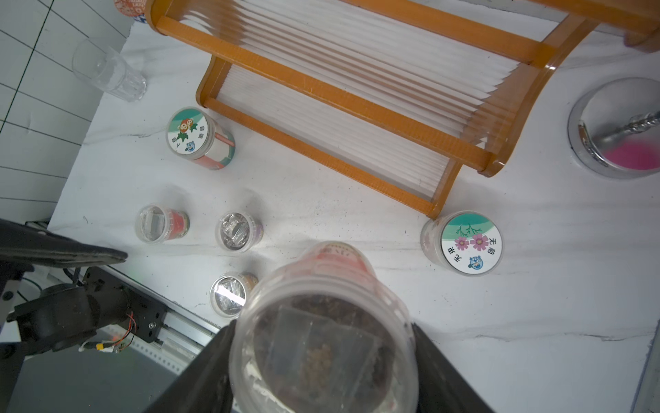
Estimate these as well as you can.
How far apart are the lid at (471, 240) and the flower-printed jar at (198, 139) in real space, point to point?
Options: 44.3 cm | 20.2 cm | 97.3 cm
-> 44.3 cm
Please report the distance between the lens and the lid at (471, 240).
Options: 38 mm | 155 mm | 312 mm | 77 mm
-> 312 mm
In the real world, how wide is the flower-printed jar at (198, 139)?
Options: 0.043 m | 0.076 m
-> 0.076 m
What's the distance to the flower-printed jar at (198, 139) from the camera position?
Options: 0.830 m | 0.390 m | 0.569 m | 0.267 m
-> 0.390 m
